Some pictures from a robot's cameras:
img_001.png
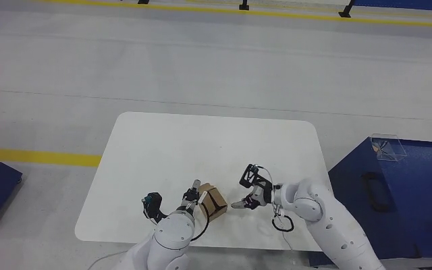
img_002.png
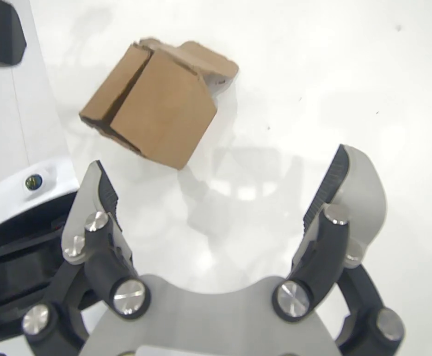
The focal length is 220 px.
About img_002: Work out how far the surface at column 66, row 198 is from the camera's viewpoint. ~60.9 centimetres
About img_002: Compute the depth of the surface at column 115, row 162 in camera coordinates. ~26.0 centimetres
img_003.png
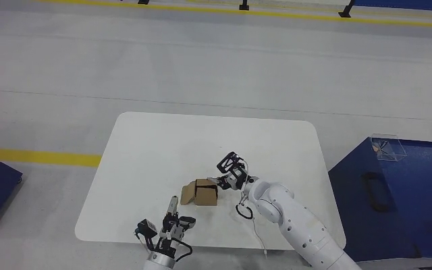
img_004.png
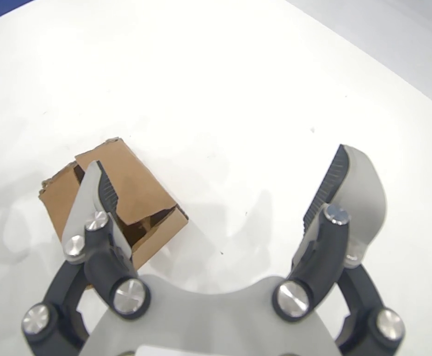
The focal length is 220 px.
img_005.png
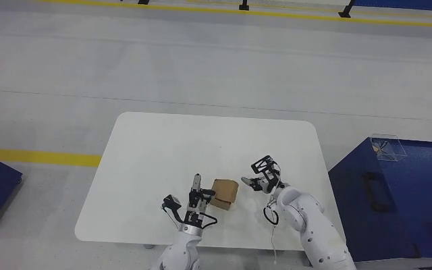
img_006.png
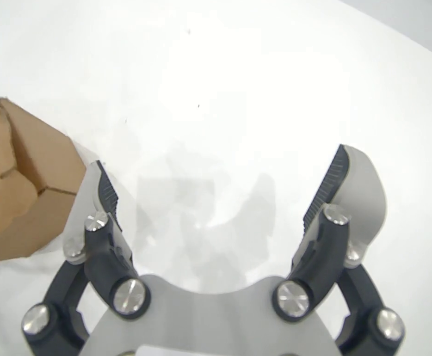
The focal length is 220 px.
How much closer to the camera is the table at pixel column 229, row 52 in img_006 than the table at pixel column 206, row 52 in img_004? 7.0 centimetres
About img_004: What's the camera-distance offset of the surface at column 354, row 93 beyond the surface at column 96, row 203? ~21.7 centimetres
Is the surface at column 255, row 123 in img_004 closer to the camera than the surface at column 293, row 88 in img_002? no
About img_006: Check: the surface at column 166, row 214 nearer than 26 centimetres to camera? yes
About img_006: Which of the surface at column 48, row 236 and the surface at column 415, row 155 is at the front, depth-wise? the surface at column 48, row 236
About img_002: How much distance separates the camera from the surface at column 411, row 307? ~20.7 centimetres
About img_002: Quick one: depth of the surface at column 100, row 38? ~27.5 centimetres
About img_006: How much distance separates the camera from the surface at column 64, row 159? ~16.4 centimetres
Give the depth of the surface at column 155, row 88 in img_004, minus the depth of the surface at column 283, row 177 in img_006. 7.1 centimetres
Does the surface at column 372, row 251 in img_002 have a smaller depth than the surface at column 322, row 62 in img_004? yes
